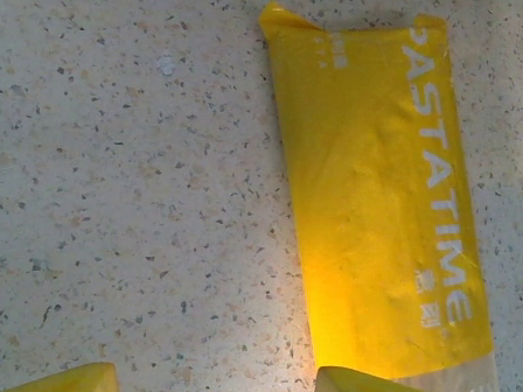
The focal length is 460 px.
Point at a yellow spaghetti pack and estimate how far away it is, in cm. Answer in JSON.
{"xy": [384, 217], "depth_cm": 17.4}
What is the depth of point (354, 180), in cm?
17.6
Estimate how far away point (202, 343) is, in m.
0.169
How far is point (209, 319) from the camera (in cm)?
17.1
